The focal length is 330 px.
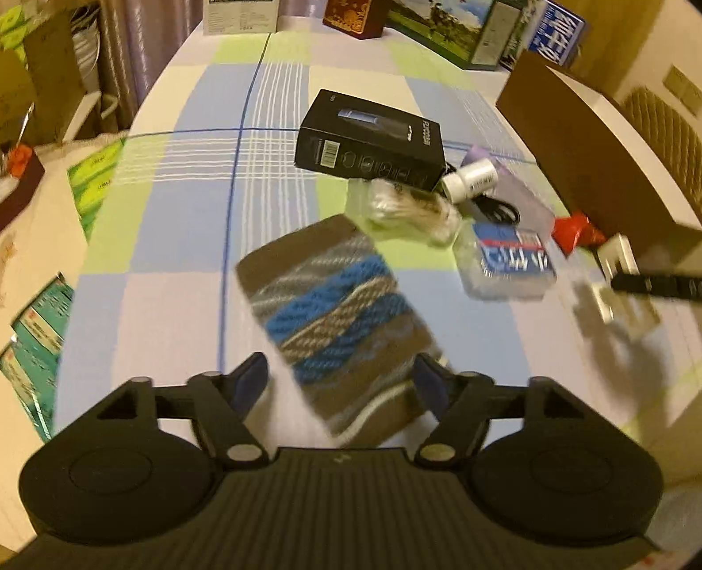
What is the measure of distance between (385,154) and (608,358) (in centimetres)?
28.3

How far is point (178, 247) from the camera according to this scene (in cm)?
21.4

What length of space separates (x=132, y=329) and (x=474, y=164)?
0.287 metres

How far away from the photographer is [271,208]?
0.815 ft

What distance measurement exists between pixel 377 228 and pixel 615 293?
20.7 cm

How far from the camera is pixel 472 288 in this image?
23.6cm

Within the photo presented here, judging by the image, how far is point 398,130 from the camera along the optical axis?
0.874 ft

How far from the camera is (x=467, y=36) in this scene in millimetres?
448

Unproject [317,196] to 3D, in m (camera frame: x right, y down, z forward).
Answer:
(-0.028, -0.073, 0.265)

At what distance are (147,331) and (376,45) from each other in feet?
1.874

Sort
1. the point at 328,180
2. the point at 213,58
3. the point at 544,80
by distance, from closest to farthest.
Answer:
the point at 328,180 → the point at 544,80 → the point at 213,58

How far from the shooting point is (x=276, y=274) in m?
0.196

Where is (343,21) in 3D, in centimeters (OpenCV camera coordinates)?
(-1.0, -48.5, 46.7)

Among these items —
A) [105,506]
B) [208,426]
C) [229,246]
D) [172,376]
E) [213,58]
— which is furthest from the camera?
[213,58]

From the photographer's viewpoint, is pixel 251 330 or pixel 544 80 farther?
pixel 544 80

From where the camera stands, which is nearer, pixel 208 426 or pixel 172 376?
pixel 208 426

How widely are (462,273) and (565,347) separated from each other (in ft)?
0.381

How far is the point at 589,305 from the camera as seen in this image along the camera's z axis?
269 millimetres

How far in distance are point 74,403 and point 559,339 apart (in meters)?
0.364

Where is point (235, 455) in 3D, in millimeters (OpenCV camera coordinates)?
(-23, 35, 59)

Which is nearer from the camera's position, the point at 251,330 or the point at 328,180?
the point at 251,330

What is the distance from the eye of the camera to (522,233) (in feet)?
0.823

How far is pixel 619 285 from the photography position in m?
0.195
